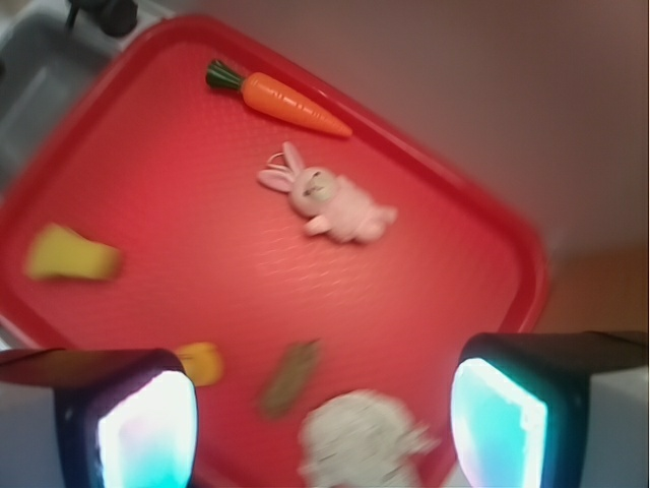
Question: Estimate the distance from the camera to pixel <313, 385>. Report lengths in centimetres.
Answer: 27.1 cm.

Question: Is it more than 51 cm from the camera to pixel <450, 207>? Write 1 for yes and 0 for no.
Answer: 0

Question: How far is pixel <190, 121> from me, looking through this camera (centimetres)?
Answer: 29.8 cm.

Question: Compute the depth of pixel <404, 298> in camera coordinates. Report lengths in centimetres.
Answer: 28.9 cm.

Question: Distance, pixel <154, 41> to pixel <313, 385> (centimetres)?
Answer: 33.9 cm.

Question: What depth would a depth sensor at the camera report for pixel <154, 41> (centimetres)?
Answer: 29.7 cm.

